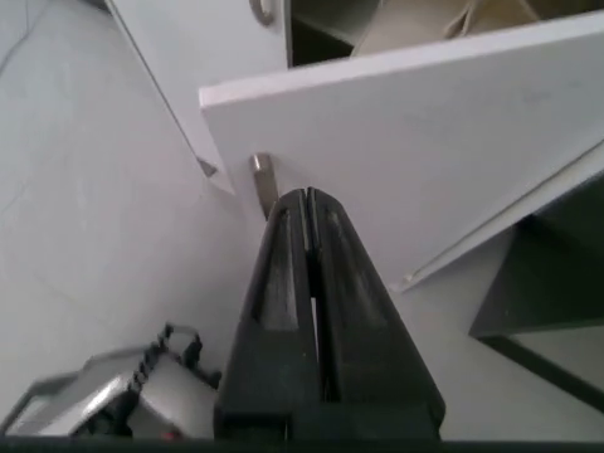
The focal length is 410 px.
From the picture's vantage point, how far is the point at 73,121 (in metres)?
1.147

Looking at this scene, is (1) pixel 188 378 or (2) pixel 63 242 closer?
(1) pixel 188 378

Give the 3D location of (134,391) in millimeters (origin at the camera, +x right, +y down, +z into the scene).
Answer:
(-310, 304, 733)

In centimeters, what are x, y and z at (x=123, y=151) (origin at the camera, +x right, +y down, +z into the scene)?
(-49.7, -20.9, 110.6)

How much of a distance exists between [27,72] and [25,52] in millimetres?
80

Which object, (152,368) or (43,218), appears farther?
(43,218)

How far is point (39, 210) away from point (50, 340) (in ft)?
1.175

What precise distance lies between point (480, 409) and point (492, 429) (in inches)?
1.80

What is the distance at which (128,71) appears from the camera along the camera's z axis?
46.45 inches

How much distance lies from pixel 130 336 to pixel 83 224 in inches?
12.96

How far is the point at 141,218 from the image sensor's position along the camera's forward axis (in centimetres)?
104.9

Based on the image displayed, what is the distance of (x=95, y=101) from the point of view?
3.809 ft

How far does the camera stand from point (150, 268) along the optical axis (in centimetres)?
104.6

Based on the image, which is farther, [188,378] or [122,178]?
[122,178]

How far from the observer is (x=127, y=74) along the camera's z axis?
117.6cm

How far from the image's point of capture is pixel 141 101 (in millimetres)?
1149

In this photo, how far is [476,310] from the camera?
952 mm
